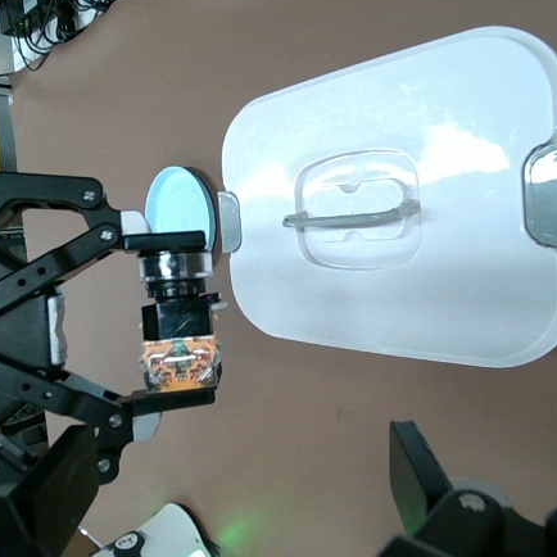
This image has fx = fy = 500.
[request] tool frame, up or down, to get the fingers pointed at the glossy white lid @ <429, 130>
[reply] up
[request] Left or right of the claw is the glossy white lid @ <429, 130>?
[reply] right
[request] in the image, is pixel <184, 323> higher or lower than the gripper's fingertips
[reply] higher
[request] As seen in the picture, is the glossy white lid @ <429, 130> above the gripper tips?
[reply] yes
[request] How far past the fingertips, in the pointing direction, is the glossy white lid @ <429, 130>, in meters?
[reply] 0.215
